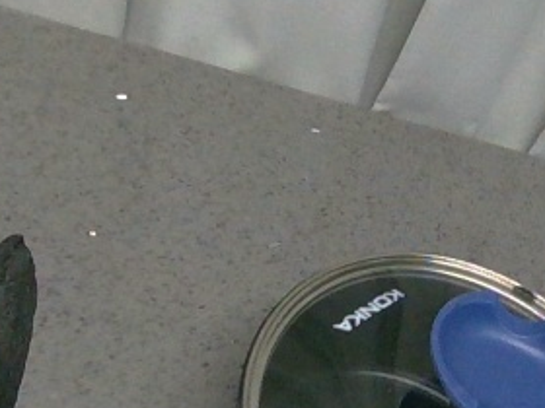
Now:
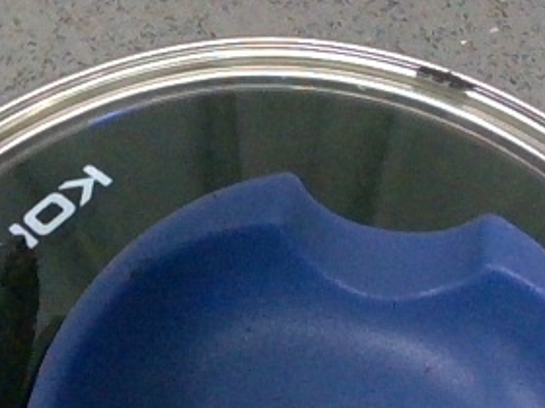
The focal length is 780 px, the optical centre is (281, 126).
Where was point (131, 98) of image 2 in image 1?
[396, 272]
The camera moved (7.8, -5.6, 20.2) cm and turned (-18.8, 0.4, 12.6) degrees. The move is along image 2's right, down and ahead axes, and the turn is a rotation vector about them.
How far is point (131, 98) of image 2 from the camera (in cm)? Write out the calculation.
Same point in image 1: (396, 272)
Lens distortion: small
With the camera's turn undone = (396, 272) rotated by (18.8, -0.4, -12.6) degrees = (391, -12)
Parallax in x = 391 - 131 = 260 px
Pixels from centre = 391 - 281 = 110 px
Depth = (focal length · move right - pixels from centre · move ahead) / parallax = (780 · 7.8 - 110 · 20.2) / 260 = (6084 - 2222) / 260 = 3862 / 260 = 14.9 cm
